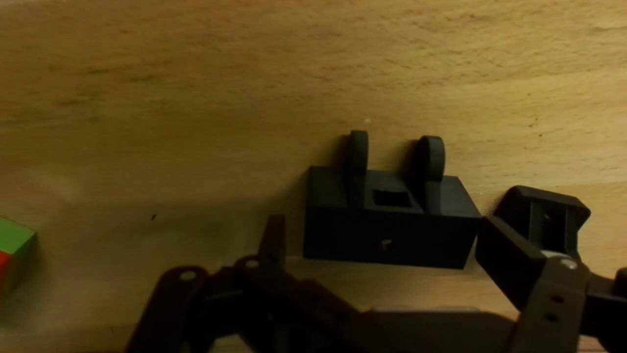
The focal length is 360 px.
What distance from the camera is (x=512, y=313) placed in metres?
0.23

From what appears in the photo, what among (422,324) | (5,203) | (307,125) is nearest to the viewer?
(422,324)

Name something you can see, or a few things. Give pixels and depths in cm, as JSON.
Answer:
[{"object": "pronged black block", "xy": [392, 222], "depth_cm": 15.6}]

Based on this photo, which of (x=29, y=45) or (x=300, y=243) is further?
(x=300, y=243)

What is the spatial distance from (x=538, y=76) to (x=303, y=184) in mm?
118

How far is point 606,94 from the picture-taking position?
0.16m

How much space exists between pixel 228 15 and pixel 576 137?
0.17m

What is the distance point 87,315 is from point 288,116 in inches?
8.08

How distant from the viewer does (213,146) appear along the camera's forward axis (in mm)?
178

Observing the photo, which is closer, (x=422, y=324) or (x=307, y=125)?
(x=422, y=324)

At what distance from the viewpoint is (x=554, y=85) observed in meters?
0.16

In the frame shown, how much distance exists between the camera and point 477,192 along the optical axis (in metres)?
0.19

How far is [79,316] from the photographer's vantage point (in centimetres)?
24.9

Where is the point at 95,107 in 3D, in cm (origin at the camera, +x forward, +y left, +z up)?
(16.9, 10.3, 3.3)

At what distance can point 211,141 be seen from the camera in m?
0.18

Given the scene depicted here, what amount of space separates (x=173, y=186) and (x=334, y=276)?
10.9 cm

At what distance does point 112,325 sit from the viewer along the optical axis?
0.25 metres

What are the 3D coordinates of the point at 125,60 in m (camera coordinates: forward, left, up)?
(0.157, 0.083, 0.052)
